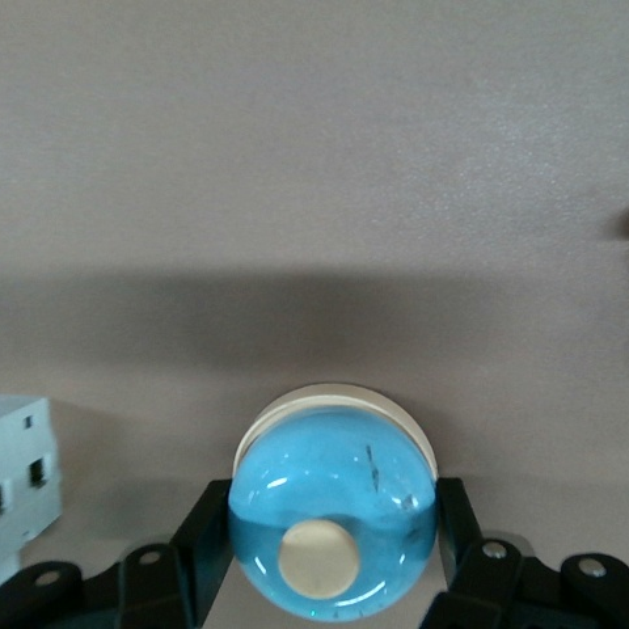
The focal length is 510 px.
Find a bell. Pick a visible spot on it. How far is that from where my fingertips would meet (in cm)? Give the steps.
Where the fingertips would meet: pixel (335, 501), depth ≈ 16.4 cm
Bell: pixel (333, 511), depth ≈ 12.2 cm
Ahead = object depth - fingertip depth = 12.2 - 16.4 = -4.2 cm
Right of the fingertips ≈ 0.2 cm
Down from the fingertips ≈ -1.3 cm
Distance = √(ahead² + right² + down²) = √((-4.2)² + 0.2² + (-1.3)²) = 4.4 cm
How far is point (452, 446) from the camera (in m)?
0.161
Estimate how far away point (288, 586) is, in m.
0.125
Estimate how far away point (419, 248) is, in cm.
15.1
